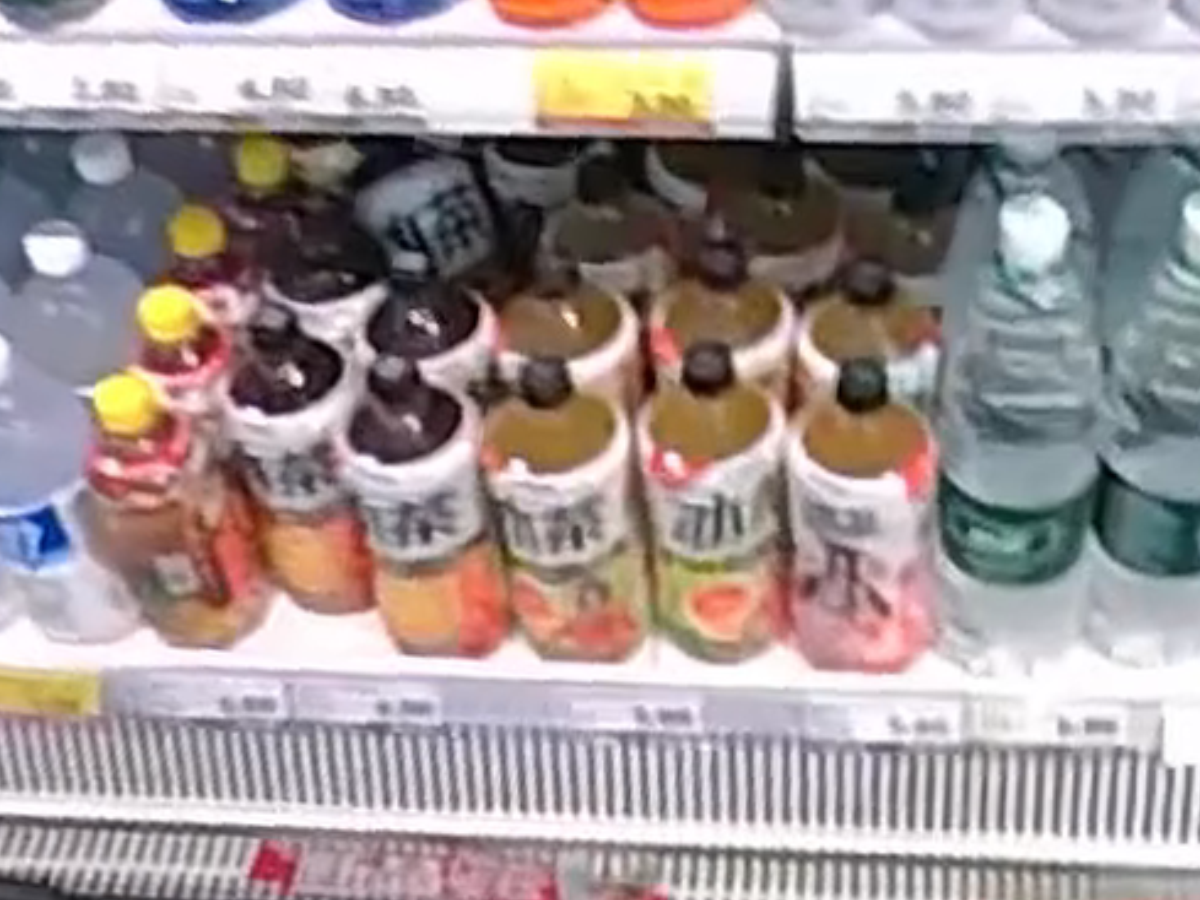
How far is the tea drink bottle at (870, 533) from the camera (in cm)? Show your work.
Opposite edges: (860, 355), (860, 673)
Actual size ≈ 18.0 cm
Size in pixels = 673 − 355 = 318 px
Focal length ≈ 1900 px
Depth = focal length × actual size ÷ size in pixels = 1900 × 18.0 ÷ 318 = 107.5 cm
